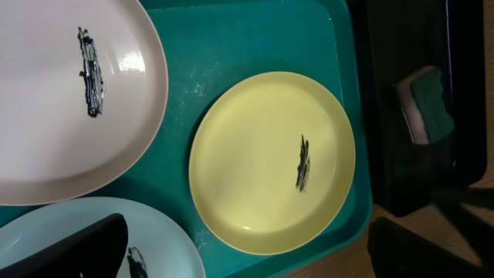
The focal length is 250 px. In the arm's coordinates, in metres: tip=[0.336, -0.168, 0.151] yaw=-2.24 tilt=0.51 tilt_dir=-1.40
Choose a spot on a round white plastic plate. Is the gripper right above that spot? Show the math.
Round white plastic plate: pixel (55, 116)
Going straight down, the gripper lands at: (192, 165)
Gap right in the picture ≈ -0.105 m
Gap up in the picture ≈ 0.042 m
Picture right, in the arm's axes = (cos(yaw), sin(yaw)) = (cos(-2.24), sin(-2.24)) = (-0.620, -0.784)
Picture up, in the arm's axes = (-sin(yaw), cos(yaw)) = (0.784, -0.620)
Move = gap right · picture right + gap up · picture up = -0.105 · (-0.620, -0.784) + 0.042 · (0.784, -0.620) = (0.098, 0.056) m
New position = tip + move = (0.336, -0.168) + (0.098, 0.056) = (0.434, -0.112) m
Distance to move = √(0.098² + 0.056²) = 0.113 m
Lined up (within 0.02 m)? 0.113 ≥ 0.02, so no
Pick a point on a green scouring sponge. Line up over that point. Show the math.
Green scouring sponge: pixel (426, 104)
Going straight down, the gripper lands at: (192, 165)
Gap right in the picture ≈ 0.283 m
Gap up in the picture ≈ 0.062 m
Picture right, in the arm's axes = (cos(yaw), sin(yaw)) = (cos(-2.24), sin(-2.24)) = (-0.620, -0.784)
Picture up, in the arm's axes = (-sin(yaw), cos(yaw)) = (0.784, -0.620)
Move = gap right · picture right + gap up · picture up = 0.283 · (-0.620, -0.784) + 0.062 · (0.784, -0.620) = (-0.127, -0.260) m
New position = tip + move = (0.336, -0.168) + (-0.127, -0.260) = (0.209, -0.428) m
Distance to move = √((-0.127)² + (-0.260)²) = 0.289 m
Lined up before the move (within 0.02 m)? 0.289 ≥ 0.02, so no
